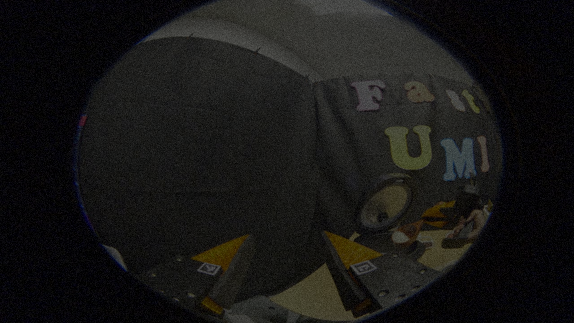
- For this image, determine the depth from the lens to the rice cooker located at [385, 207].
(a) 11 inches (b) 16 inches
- (b)
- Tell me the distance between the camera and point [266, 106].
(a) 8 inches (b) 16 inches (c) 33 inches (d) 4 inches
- (c)
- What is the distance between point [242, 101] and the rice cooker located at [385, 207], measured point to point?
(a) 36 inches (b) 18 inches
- (a)
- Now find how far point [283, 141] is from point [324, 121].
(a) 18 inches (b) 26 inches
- (a)
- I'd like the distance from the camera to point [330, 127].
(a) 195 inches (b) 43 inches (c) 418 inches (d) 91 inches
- (b)
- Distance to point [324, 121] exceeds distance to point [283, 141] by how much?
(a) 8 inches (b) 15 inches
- (a)
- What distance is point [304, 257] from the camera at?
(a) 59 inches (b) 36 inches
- (b)
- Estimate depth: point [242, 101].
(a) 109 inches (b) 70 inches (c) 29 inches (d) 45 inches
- (c)
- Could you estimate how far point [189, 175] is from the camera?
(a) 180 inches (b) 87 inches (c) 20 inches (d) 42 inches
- (c)
